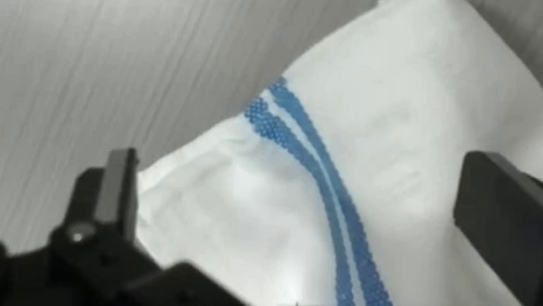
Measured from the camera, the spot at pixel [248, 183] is 24 centimeters away.
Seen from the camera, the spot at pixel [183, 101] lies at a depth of 25 centimeters.
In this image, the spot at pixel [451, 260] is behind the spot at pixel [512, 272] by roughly 9 centimeters.
